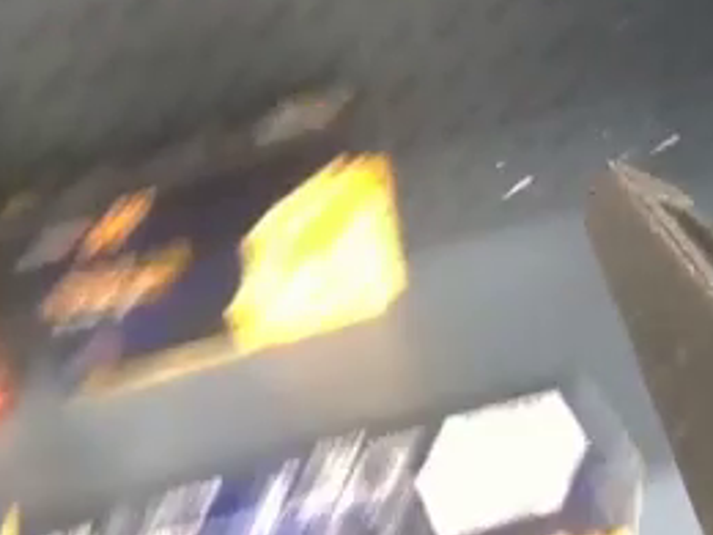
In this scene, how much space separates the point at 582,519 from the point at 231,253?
0.22 metres

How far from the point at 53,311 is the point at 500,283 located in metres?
0.21

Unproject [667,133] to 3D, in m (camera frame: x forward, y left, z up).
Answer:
(0.482, -0.150, 0.067)

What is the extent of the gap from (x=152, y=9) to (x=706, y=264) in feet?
1.01

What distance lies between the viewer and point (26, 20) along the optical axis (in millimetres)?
349

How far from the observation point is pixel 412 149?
445mm

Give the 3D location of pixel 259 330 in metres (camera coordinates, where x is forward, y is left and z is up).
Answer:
(0.436, 0.048, -0.030)

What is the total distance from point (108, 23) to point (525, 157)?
21.7 cm

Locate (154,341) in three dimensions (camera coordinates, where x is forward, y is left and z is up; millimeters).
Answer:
(422, 96, -35)

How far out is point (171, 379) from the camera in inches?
16.82

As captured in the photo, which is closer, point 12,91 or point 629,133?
point 12,91

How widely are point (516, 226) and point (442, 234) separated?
37mm

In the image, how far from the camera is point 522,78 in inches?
17.31

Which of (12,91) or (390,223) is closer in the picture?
(12,91)

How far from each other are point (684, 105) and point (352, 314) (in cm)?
19.0

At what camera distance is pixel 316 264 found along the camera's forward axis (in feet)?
1.38

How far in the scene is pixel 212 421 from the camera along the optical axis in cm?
40.4

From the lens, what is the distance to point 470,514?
0.23 metres

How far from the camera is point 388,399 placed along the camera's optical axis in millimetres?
402

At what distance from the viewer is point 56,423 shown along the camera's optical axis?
41.1cm
